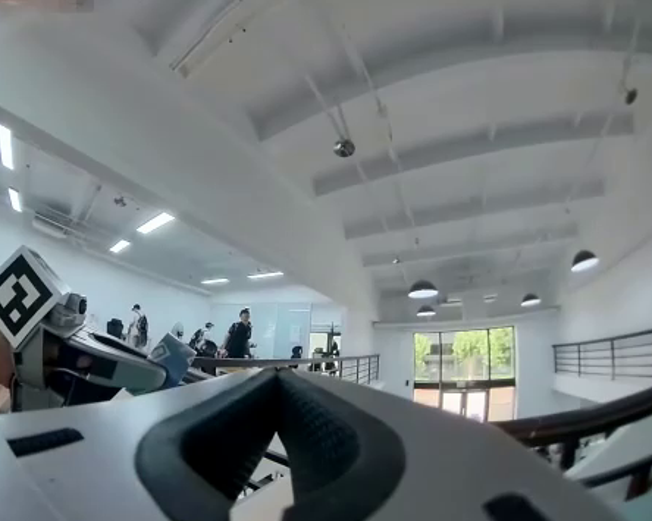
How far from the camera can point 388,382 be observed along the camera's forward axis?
6203 mm

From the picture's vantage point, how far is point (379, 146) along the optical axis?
2.998m

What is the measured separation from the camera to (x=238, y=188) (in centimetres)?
219.6

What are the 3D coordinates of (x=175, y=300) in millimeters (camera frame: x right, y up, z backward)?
(-4279, -1167, -5358)

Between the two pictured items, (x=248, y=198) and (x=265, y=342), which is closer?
(x=248, y=198)

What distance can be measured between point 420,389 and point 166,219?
25.956 ft

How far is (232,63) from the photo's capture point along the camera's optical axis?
1645mm

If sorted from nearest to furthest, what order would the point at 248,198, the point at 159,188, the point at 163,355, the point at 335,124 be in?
the point at 163,355
the point at 159,188
the point at 335,124
the point at 248,198

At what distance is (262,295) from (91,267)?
488.6 centimetres

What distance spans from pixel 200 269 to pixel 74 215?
3.934m

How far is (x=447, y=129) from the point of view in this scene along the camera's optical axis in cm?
267.5

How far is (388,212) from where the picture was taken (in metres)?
4.497

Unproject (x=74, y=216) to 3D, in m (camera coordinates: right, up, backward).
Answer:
(-6.294, 1.200, -3.346)

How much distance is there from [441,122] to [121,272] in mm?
7900

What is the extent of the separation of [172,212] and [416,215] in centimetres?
426.5

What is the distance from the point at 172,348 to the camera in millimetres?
200

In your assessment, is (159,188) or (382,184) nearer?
(159,188)

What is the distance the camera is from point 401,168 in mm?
3183

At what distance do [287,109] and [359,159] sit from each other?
4.453 feet

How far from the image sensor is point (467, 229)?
4.631m

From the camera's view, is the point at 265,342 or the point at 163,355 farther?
the point at 265,342

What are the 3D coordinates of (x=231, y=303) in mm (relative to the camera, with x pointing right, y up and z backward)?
(-2420, -1120, -5299)

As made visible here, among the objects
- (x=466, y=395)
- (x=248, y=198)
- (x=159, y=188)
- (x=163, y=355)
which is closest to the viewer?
(x=163, y=355)
